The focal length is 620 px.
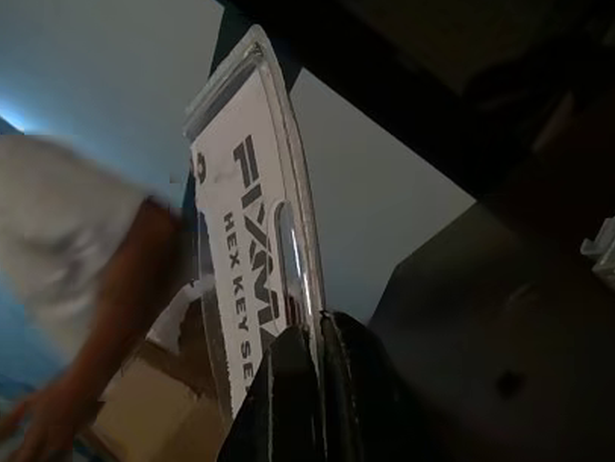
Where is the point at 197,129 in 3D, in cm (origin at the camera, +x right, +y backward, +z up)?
(-3.2, -17.4, 2.9)

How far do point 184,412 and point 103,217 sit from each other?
48.1 centimetres

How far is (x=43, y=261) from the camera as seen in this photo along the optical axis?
2.894 feet

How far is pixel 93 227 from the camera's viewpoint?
2.880 ft

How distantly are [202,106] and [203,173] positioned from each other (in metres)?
0.02

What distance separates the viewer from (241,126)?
14.9 cm

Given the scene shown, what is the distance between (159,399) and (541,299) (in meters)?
0.31

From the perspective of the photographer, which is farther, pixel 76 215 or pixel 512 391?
pixel 76 215

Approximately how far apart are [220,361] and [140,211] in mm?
769

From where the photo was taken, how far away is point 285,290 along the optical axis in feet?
0.42

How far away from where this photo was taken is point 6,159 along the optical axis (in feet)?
2.91

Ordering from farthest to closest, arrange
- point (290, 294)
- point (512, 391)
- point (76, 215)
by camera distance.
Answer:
1. point (76, 215)
2. point (512, 391)
3. point (290, 294)

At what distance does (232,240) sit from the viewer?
0.15m

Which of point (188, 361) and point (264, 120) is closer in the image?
point (264, 120)

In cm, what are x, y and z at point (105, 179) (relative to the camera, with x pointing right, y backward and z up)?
(-30.6, -90.5, 7.9)

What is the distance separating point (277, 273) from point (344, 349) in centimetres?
4.3

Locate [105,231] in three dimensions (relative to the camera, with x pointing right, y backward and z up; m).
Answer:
(-0.298, -0.878, 0.001)

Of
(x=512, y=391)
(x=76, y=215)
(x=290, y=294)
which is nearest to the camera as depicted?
(x=290, y=294)

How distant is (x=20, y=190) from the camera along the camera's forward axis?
87.8cm

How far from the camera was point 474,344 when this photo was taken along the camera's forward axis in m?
0.53

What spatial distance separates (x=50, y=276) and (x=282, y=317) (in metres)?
0.85

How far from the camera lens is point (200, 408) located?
0.48 meters

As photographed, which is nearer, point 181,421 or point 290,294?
point 290,294
